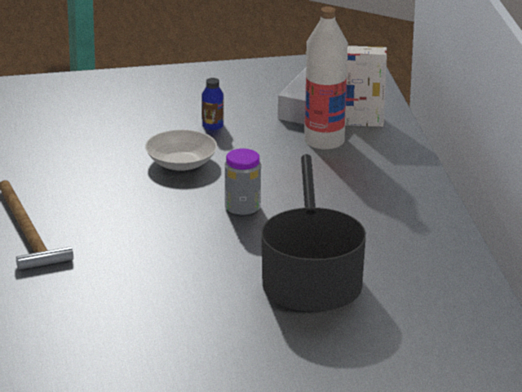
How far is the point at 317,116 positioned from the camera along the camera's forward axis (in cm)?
433.8

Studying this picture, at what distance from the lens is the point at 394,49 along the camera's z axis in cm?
674.7

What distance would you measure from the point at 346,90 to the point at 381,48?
0.138 m

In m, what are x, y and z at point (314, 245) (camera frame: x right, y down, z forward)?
(0.105, 0.097, 3.948)

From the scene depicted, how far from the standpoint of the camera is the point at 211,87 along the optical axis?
4.407 m

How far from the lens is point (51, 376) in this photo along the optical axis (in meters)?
3.600

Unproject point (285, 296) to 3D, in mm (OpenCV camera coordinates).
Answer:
(46, 189, 3799)

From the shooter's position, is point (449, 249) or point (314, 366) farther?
point (449, 249)

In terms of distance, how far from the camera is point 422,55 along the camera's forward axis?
4.764 m

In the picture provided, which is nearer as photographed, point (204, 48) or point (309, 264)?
point (309, 264)

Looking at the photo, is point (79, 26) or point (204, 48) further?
point (204, 48)

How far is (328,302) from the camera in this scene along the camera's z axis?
149.28 inches

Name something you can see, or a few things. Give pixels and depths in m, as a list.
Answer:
- hammer (32, 235): 3.986 m
- bowl (180, 149): 4.350 m

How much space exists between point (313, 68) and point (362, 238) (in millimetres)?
569

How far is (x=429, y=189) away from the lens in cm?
421.7

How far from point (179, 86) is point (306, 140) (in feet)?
1.309

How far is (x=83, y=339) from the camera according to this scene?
370.5cm

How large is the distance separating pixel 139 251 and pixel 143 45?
284.1 centimetres
